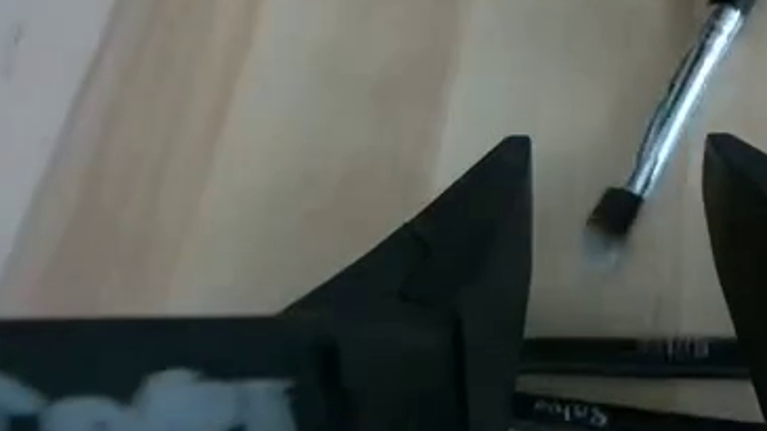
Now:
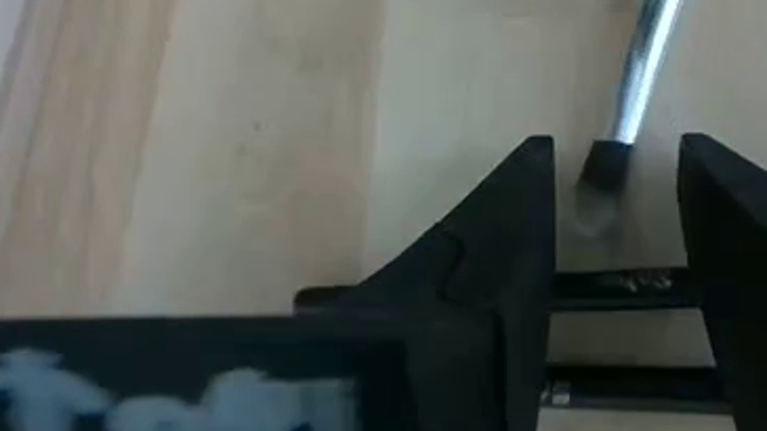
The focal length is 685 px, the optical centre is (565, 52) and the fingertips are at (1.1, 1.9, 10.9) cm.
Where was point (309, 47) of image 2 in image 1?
[382, 81]
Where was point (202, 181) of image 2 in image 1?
[266, 197]
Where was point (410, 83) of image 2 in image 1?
[472, 125]
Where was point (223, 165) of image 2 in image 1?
[288, 184]
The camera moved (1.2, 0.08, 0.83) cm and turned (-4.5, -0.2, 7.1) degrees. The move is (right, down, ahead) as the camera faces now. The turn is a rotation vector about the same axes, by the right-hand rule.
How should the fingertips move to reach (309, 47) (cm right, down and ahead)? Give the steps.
In image 1: (382, 81)
Lens distortion: small
Without the rotation = (382, 81) rotated by (4.5, 0.2, -7.1) degrees = (386, 50)
Shift in x = 386 - 309 = 77 px
Pixels from centre = 386 - 565 = -179 px
Depth = (focal length * move right - pixels from centre * move ahead) / shift = (685 * 1.2 - (-179) * 0.83) / 77 = (822 - (-148.57)) / 77 = 970.57 / 77 = 12.6 cm
Right of the camera = (x - centre x) * depth / focal length = (309 - 565) * 12.6 / 685 = -4.7 cm
Down from the camera = (y - centre y) * depth / focal length = (47 - 52) * 12.6 / 685 = -0.1 cm
Offset = (right, down, depth) - fingertips = (-4.7, -0.1, 12.6) - (1.1, 1.9, 10.9) = (-5.8, -2.0, 1.7) cm
Is that point where the fingertips would close? no
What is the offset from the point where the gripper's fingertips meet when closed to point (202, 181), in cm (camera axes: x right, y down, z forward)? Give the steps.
In image 1: (266, 197)
Lens distortion: small
Without the rotation = (266, 197) rotated by (4.5, 0.2, -7.1) degrees = (290, 176)
Shift in x = 290 - 202 = 88 px
Pixels from centre = 290 - 565 = -275 px
Depth = (focal length * move right - pixels from centre * move ahead) / shift = (685 * 1.2 - (-275) * 0.83) / 88 = (822 - (-228.25)) / 88 = 1050.25 / 88 = 11.9 cm
Right of the camera = (x - centre x) * depth / focal length = (202 - 565) * 11.9 / 685 = -6.3 cm
Down from the camera = (y - centre y) * depth / focal length = (181 - 52) * 11.9 / 685 = 2.2 cm
Offset = (right, down, depth) - fingertips = (-6.3, 2.2, 11.9) - (1.1, 1.9, 10.9) = (-7.4, 0.3, 1.0) cm
Is that point where the fingertips would close? no
